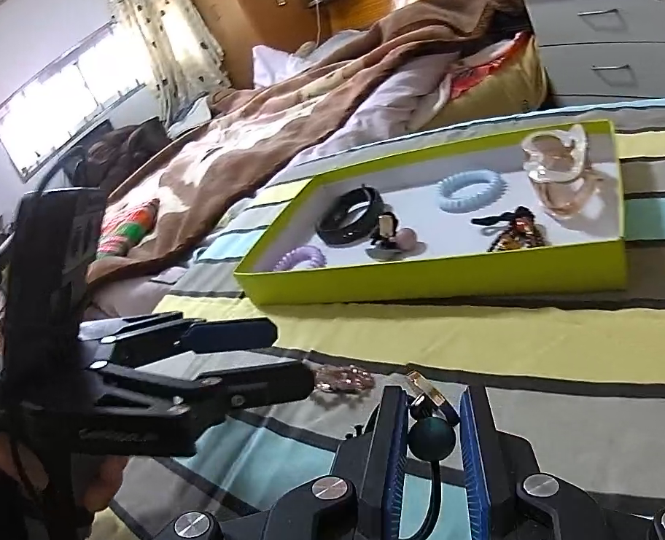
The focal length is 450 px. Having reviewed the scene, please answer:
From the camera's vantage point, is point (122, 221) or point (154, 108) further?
point (154, 108)

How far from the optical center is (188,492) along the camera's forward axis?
0.238 m

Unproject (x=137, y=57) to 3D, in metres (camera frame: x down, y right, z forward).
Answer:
(-1.356, -1.338, 2.507)

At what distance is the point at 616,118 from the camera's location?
32.6 cm

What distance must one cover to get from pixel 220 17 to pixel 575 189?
266.4 centimetres

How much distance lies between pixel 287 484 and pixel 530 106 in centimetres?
108.0

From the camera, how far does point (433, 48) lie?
0.986 metres

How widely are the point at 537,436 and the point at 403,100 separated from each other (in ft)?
2.768

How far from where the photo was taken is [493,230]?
0.284 metres

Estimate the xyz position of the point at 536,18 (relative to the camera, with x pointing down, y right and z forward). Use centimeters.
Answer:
(-62.7, 46.1, 88.9)

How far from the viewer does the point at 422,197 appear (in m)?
0.366

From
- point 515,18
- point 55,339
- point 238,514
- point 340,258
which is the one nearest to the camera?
point 55,339

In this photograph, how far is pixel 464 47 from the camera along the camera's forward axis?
1026 millimetres

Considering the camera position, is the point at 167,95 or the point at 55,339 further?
the point at 167,95

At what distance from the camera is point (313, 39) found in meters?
2.205

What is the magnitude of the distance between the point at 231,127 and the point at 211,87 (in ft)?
4.292

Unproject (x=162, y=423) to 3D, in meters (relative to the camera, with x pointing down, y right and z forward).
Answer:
(0.055, -0.066, 0.153)

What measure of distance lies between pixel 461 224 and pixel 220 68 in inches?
111.30

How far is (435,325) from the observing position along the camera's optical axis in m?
0.247

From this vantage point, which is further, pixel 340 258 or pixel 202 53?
pixel 202 53

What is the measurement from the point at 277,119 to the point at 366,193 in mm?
1097

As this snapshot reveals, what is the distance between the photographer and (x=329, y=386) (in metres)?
0.249

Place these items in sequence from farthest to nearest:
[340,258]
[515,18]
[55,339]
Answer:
[515,18] → [340,258] → [55,339]
